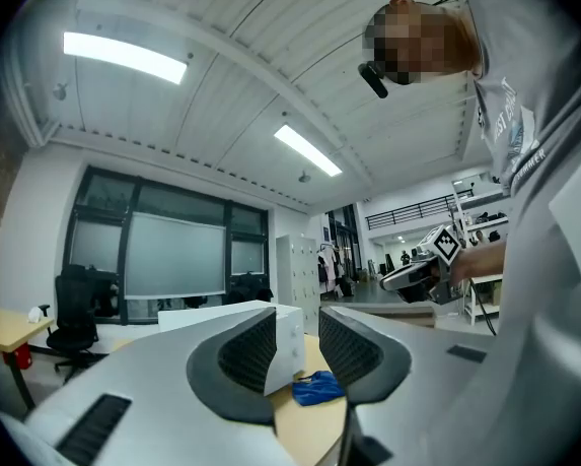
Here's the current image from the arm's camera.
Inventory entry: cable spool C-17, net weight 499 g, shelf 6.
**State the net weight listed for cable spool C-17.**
The listed net weight of cable spool C-17 is 499 g.

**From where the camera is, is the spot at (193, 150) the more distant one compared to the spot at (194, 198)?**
No

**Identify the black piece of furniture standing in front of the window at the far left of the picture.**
It is a black office chair.

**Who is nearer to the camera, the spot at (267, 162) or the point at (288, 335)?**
The point at (288, 335)

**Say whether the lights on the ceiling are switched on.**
Yes, they are on.

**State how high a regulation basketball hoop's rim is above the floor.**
A regulation basketball rim is 10 feet, or about 3.05 metres, above the floor.

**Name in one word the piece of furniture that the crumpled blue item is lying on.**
Table

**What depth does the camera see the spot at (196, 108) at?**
4.4 ft

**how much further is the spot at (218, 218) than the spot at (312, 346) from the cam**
7.5 ft

